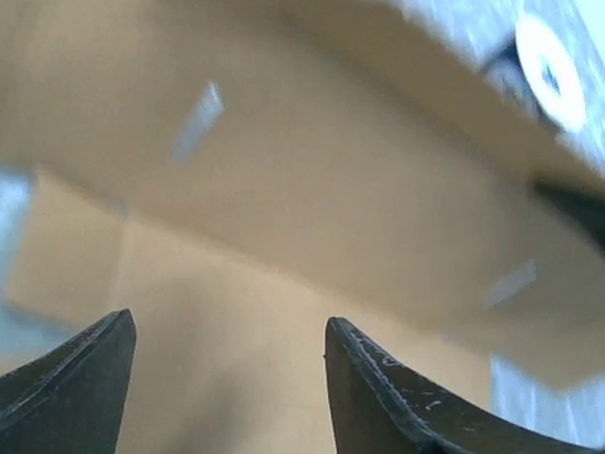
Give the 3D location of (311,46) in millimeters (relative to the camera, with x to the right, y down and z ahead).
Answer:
(2, -53, 169)

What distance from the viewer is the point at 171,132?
0.186 m

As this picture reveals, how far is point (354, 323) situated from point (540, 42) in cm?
21.9

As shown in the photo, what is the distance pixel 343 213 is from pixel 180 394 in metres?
0.094

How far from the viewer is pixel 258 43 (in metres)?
0.167

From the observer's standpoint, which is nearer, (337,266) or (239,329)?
(239,329)

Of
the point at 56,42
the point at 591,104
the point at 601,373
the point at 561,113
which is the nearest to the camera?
the point at 56,42

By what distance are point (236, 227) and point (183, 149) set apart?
46mm

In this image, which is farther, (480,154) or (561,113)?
(561,113)

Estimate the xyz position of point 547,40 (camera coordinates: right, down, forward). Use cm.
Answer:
(15.2, -11.6, 37.1)

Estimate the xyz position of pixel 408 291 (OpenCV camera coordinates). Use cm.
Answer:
(5.0, 3.1, 27.3)

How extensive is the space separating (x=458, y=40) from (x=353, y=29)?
32.0 centimetres

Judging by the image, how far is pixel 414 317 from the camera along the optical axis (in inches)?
11.50

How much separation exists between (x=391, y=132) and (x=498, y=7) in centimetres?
37.9

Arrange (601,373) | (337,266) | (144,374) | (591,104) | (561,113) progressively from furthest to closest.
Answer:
(591,104) → (561,113) → (601,373) → (337,266) → (144,374)

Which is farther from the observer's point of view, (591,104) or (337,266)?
(591,104)

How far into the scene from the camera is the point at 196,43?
165 millimetres

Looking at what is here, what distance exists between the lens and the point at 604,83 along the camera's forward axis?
628mm

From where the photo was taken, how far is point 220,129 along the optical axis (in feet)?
0.617

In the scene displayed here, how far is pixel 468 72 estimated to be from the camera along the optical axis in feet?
0.507

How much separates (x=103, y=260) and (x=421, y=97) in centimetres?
12.3

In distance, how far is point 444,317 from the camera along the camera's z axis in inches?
11.60

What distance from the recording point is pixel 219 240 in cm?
23.2
